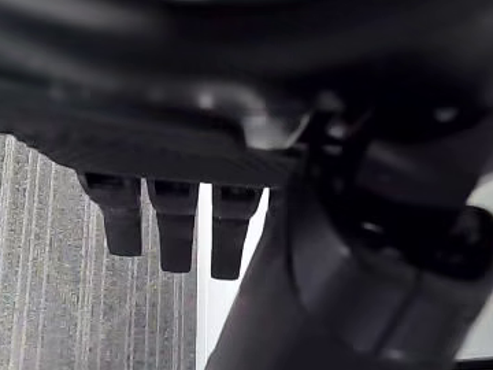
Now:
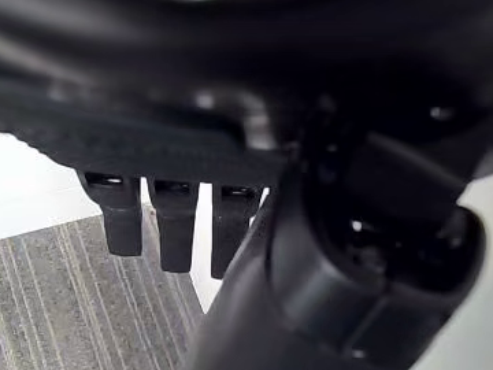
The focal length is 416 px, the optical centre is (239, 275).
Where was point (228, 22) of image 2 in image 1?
on the gripper
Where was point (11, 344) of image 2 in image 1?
[10, 195]
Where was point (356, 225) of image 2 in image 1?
on the gripper
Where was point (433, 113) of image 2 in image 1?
on the gripper
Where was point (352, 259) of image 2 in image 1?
on the gripper
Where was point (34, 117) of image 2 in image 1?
on the gripper
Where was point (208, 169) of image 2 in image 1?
on the gripper
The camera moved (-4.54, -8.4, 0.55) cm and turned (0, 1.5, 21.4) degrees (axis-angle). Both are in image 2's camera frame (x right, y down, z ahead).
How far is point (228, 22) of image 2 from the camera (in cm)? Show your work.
Match in image 1: it moves with the camera, so can't triangulate
Depth: about 4.5 cm
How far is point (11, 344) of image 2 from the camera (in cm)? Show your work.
Match in image 1: (10, 195)
Lens distortion: small
With the camera's turn undone = (10, 195) rotated by (0, -1.5, -21.4) degrees = (-18, 286)
Shift in y = 286 - 344 = -58 px
Pixels from centre = 286 - 275 = 11 px
Depth = (focal length * move down - pixels from centre * move ahead) / shift = (416 * (-8.4) - 11 * 0.55) / (-58) = (-3494.4 - 6.05) / (-58) = -3500.45 / (-58) = 60.4 cm
